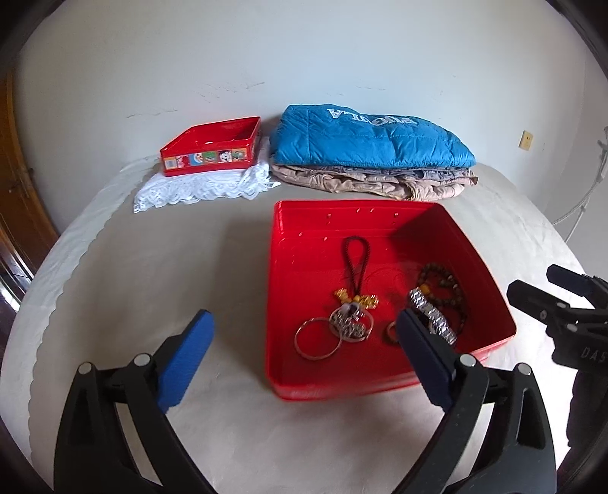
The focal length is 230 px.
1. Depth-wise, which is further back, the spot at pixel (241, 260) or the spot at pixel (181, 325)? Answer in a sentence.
The spot at pixel (241, 260) is further.
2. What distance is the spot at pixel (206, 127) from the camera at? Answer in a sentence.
The depth is 24.1 in.
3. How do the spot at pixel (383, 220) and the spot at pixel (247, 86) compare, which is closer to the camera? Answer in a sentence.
It's the spot at pixel (383, 220).
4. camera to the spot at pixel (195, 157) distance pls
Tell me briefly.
Depth: 17.8 in.
